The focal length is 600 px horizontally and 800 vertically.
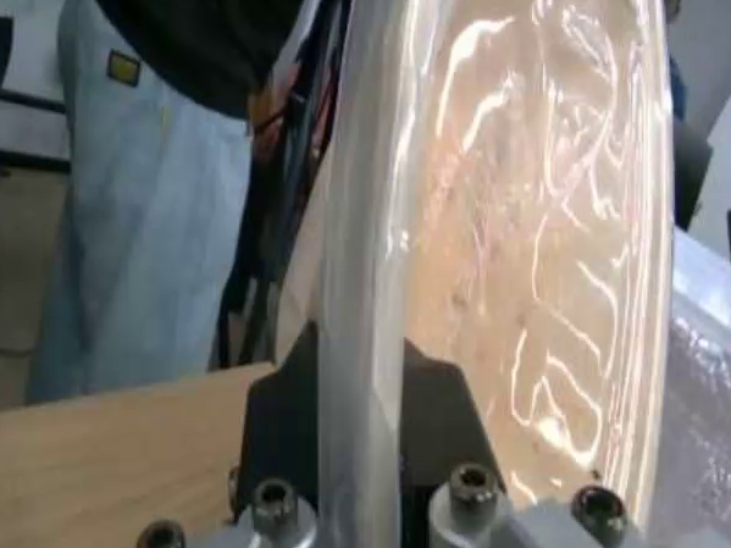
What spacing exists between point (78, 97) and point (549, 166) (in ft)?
2.554

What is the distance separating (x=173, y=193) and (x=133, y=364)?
205 millimetres

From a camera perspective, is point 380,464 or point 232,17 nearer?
point 380,464

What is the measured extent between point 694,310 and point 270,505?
1.022ft

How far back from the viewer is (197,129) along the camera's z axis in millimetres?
813

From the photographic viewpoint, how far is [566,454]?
0.619ft

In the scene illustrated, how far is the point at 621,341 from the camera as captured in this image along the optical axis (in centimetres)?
19.4

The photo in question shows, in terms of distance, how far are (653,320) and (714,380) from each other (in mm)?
176

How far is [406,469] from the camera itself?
0.349 ft

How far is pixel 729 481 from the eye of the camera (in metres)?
0.339

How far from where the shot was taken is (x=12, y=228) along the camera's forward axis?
1799 millimetres

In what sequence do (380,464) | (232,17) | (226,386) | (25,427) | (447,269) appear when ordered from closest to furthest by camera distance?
(380,464) → (447,269) → (25,427) → (226,386) → (232,17)

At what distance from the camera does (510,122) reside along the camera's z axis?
0.606 ft

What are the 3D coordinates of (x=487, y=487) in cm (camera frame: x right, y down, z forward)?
(2.0, 2.6, 9.8)

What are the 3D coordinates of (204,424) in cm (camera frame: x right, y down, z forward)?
(-15.4, 10.9, 55.2)

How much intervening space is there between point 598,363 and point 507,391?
0.099 ft

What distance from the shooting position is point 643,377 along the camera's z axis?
0.195 meters

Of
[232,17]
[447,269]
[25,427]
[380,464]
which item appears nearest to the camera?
[380,464]

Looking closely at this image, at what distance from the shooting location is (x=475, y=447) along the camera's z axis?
0.112m

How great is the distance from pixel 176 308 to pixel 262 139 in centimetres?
26.1

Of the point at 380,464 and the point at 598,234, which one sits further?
the point at 598,234

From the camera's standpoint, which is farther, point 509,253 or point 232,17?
point 232,17

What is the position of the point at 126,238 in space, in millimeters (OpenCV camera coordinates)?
(-338, -37, 814)
